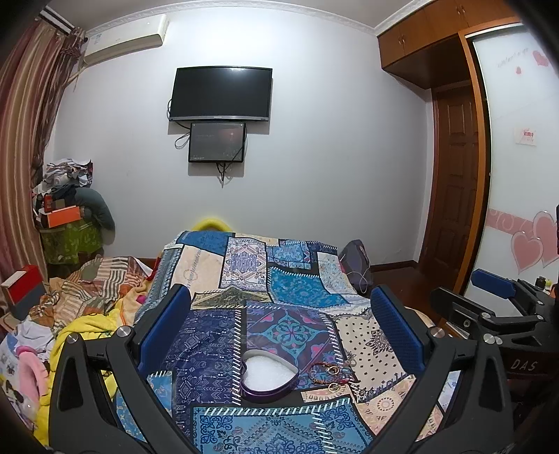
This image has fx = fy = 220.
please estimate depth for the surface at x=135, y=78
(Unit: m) 1.14 metres.
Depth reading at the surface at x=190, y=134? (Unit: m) 1.32 metres.
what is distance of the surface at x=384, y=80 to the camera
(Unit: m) 1.54 metres.
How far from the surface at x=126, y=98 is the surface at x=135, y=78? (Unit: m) 0.19 metres.
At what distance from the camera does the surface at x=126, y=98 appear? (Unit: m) 1.17 metres.
